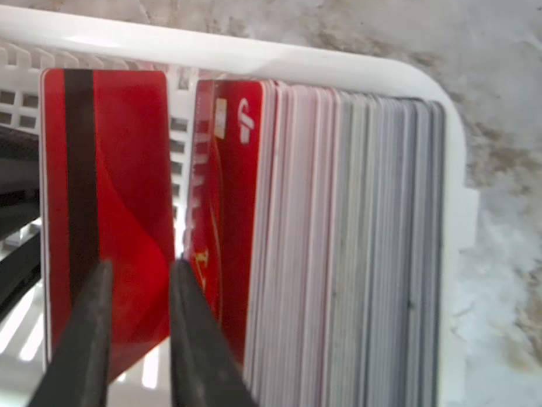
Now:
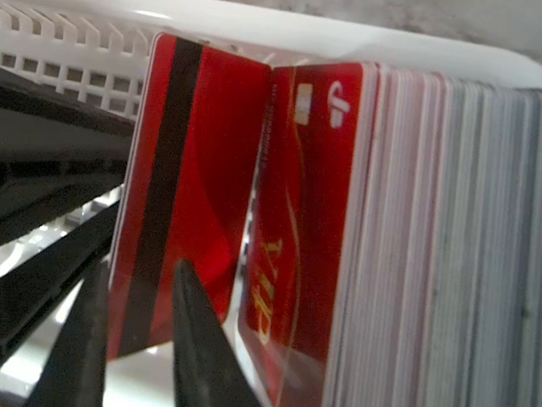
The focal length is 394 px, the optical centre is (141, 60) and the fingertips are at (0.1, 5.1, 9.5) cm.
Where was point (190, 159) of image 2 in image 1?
[111, 183]
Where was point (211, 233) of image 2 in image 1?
[142, 249]
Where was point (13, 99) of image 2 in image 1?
out of view
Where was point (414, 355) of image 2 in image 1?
[319, 353]
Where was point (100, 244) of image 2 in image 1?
[29, 273]
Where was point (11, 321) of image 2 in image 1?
out of view
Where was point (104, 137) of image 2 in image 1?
[26, 166]
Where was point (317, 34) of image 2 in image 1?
[225, 52]
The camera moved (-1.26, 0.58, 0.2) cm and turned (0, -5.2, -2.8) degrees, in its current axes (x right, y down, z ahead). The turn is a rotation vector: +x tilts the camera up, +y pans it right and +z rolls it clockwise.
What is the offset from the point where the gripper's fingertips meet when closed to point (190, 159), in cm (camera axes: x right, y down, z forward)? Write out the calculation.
Same point in image 1: (111, 183)
Lens distortion: small
Corrected for the turn = (111, 183) rotated by (0, 5.2, 2.8) degrees = (141, 182)
Shift in x = 141 - 190 = -49 px
Pixels from centre = 141 - 141 = 0 px
Depth = (focal length × move right - pixels from centre × move ahead) / shift = (394 × (-1.26) - 0 × 0.2) / (-49) = (-496.44 - 0) / (-49) = -496.44 / (-49) = 10.1 cm
Right of the camera = (x - centre x) × depth / focal length = (190 - 141) × 10.1 / 394 = 1.3 cm
Down from the camera = (y - centre y) × depth / focal length = (159 - 60) × 10.1 / 394 = 2.5 cm
From the fingertips = (right, down, depth) - fingertips = (1.3, 2.5, 10.1) - (0.1, 5.1, 9.5) = (1.2, -2.6, 0.6) cm
Between the fingers? no
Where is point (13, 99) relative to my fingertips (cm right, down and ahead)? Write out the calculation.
Same point in image 1: out of view, so can't triangulate
Depth by eye ≈ 11.0 cm
Right of the camera = (x - centre x) × depth / focal length = (13 - 141) × 11.0 / 394 = -3.6 cm
Down from the camera = (y - centre y) × depth / focal length = (99 - 60) × 11.0 / 394 = 1.1 cm
From the fingertips = (right, down, depth) - fingertips = (-3.6, 1.1, 11.0) - (0.1, 5.1, 9.5) = (-3.7, -4.0, 1.5) cm
Between the fingers? no
